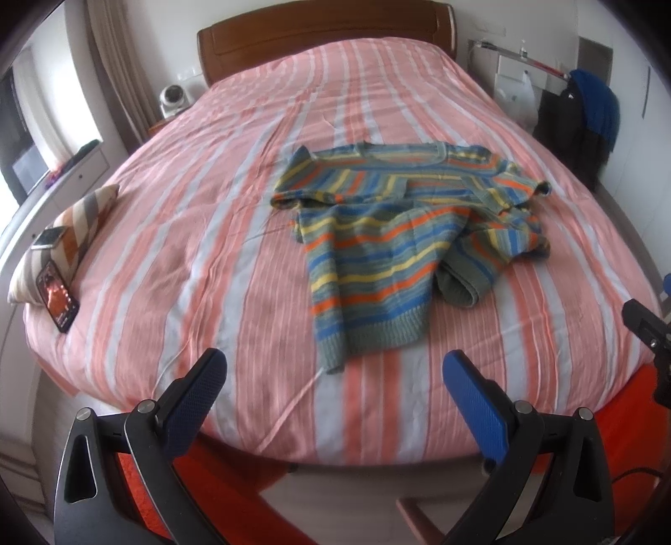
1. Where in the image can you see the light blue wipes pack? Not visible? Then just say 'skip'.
skip
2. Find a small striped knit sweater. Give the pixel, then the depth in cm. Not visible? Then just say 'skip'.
(390, 234), 29 centimetres
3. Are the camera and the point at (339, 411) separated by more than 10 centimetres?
yes
